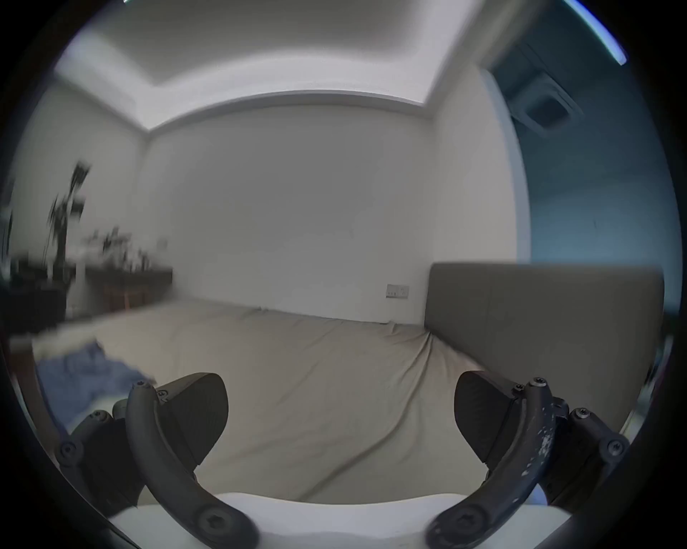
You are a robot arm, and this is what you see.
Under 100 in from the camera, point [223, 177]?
yes

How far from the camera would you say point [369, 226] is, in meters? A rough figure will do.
about 1.48 m

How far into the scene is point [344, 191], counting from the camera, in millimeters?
about 1463 mm

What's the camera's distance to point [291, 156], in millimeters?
about 1436 mm

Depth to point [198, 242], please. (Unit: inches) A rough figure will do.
about 57 in

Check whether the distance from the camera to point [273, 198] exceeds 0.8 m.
yes

